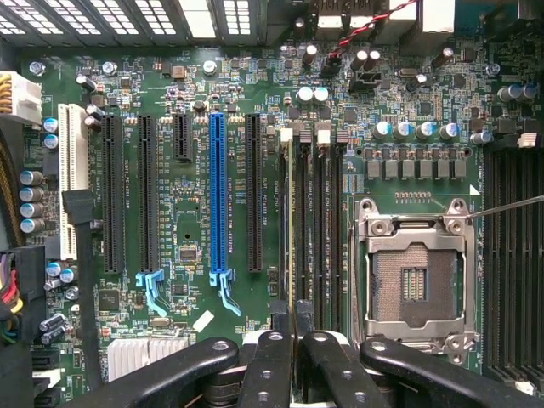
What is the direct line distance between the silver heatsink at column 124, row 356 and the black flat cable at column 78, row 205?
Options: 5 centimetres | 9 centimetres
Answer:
9 centimetres
